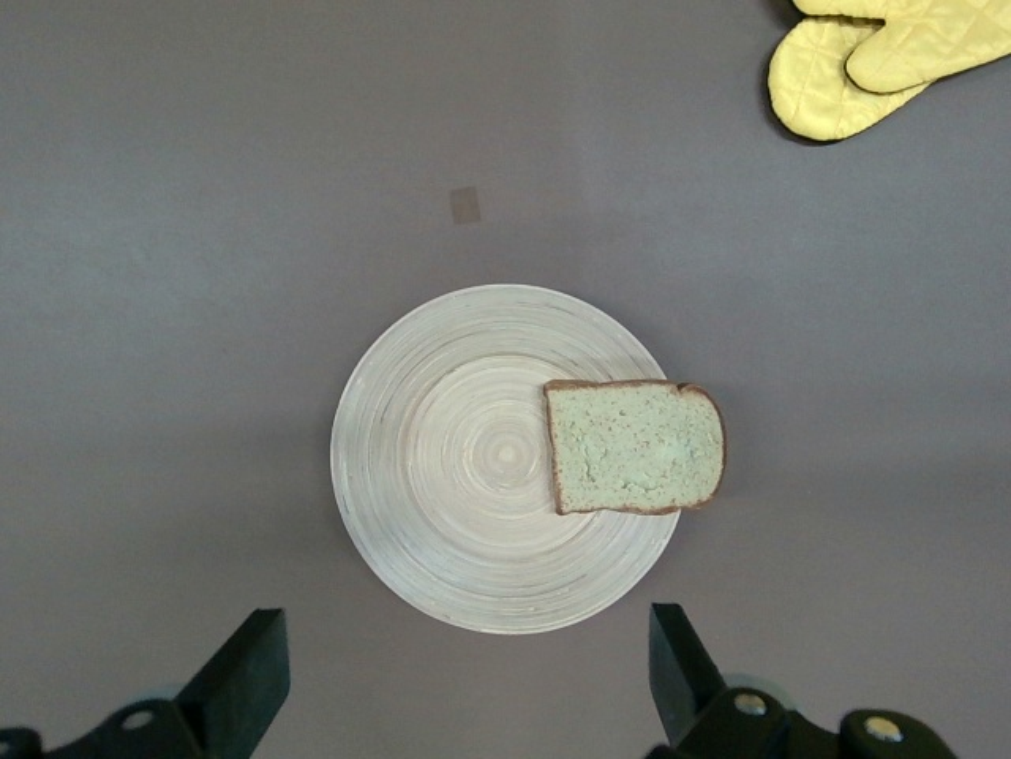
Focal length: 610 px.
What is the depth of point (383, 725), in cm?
59.0
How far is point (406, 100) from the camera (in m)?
0.52
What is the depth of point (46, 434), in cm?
56.3
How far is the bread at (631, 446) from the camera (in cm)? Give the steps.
True size ≈ 14.0 cm
Opposite edges: (550, 446), (724, 446)
Apparent size = 724 - 550 = 174 px
Depth = focal length · true size / apparent size = 610 · 14.0 / 174 = 49.1 cm
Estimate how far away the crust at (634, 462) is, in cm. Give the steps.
True size ≈ 11.1 cm
Opposite edges: (634, 380), (634, 513)
Apparent size = 513 - 380 = 133 px
Depth = focal length · true size / apparent size = 610 · 11.1 / 133 = 50.9 cm
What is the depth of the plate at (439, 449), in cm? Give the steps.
True size ≈ 30.3 cm
Opposite edges: (483, 287), (518, 633)
Apparent size = √((518 - 483)² + (633 - 287)²) = 348 px
Depth = focal length · true size / apparent size = 610 · 30.3 / 348 = 53.1 cm
